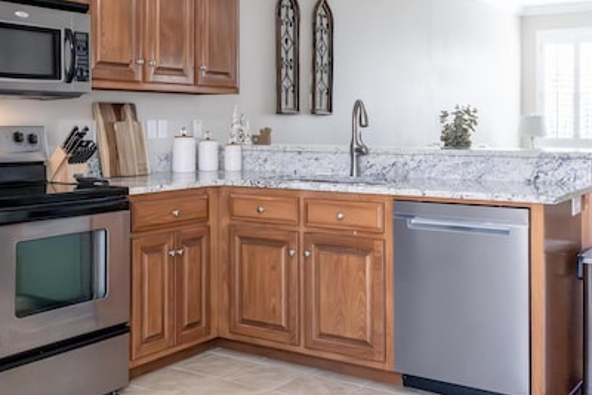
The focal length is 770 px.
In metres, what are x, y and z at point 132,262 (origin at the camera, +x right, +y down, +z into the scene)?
(-0.73, 0.29, 3.42)

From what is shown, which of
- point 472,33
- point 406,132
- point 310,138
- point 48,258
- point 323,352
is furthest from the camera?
point 472,33

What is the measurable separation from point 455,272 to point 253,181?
1.10 meters

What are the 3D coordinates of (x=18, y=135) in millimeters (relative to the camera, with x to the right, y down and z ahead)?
(-1271, -284, 3465)

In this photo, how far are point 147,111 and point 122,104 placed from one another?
21 centimetres

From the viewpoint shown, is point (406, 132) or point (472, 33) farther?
point (472, 33)

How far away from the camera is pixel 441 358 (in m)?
3.30

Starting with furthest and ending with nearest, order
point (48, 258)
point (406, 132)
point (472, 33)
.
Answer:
1. point (472, 33)
2. point (406, 132)
3. point (48, 258)

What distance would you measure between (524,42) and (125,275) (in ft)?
26.1

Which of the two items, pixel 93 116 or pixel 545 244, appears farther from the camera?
pixel 93 116

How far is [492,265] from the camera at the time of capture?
3.13 metres

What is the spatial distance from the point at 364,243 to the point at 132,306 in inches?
42.4

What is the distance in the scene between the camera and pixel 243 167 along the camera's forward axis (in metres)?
4.42

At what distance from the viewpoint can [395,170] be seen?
3903mm

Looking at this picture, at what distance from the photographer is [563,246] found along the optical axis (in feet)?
10.6

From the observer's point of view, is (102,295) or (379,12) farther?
(379,12)

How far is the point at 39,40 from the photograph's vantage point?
3197 millimetres

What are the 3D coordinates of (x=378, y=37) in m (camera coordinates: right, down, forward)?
(0.70, -1.36, 6.48)

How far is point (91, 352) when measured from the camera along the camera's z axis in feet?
10.4

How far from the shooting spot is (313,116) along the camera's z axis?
18.5ft

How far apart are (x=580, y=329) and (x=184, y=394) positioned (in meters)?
1.81

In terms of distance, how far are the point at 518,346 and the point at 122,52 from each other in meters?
2.24

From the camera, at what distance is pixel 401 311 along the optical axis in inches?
133
